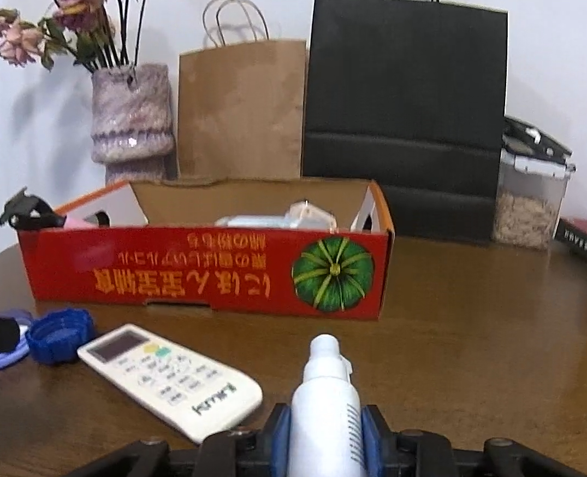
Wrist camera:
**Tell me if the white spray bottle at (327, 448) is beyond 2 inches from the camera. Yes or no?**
yes

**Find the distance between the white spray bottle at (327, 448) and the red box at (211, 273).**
Straight-line distance, the white spray bottle at (327, 448) to the red box at (211, 273): 8 inches.

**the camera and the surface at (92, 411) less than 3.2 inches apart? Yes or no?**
no

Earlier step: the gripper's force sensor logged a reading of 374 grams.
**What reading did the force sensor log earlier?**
374 grams

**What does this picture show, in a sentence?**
A robot gripper holds a white bottle at a brown table with a remote control, an open red box, bags and a vase of flowers.

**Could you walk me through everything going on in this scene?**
A gripper at the bottom holds a white bottle over a brown tabletop, with a white remote control and a blue cap-like object to the left. Behind them is an open red box with upside-down Asian lettering and a green round picture on its front. Further back are a vase of flowers, a brown paper bag, a tall black bag or box, and a clear container with a dark lid.

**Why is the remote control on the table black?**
The remote control is actually white.

